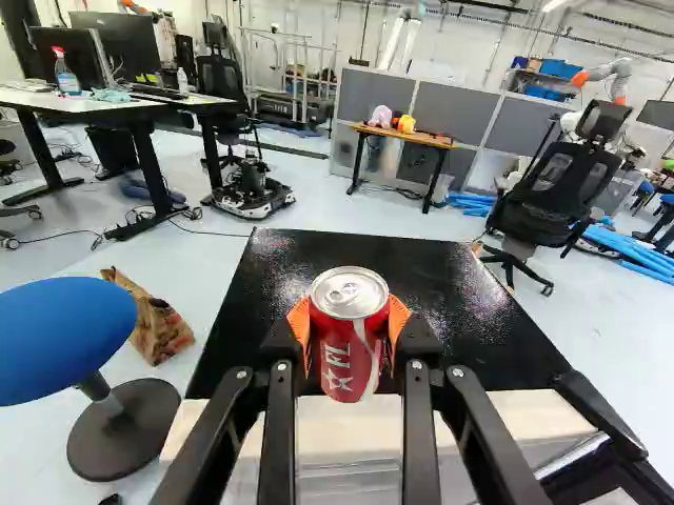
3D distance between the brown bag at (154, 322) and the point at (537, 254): 2.91 meters
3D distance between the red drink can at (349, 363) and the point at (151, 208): 2.43 meters
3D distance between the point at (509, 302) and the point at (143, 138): 2.01 meters
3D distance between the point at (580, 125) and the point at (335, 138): 2.44 meters
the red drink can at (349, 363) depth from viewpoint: 0.18 meters
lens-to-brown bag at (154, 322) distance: 0.92 meters
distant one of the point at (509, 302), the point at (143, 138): The point at (143, 138)
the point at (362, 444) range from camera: 0.22 meters
